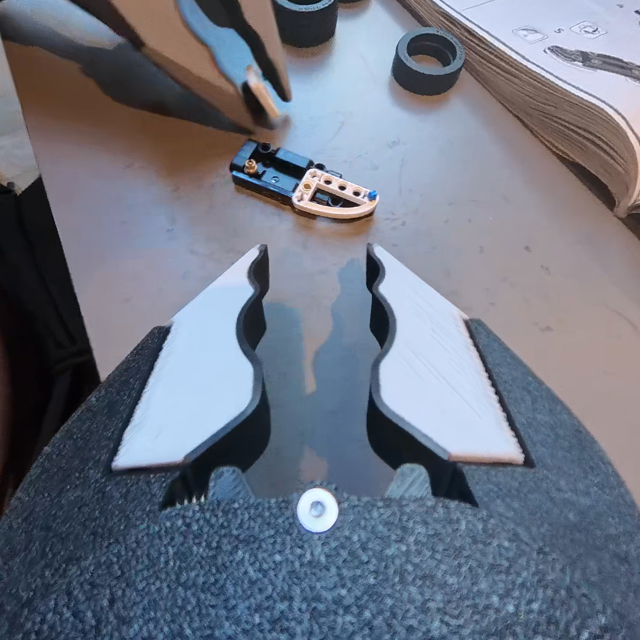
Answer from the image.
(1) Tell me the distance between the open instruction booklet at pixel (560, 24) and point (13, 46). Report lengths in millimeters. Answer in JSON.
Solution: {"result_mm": 340}
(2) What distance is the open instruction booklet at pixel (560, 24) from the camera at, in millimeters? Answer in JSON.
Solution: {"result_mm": 196}
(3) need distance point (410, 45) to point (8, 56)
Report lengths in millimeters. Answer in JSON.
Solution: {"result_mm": 251}
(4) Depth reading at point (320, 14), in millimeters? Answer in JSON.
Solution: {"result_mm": 194}
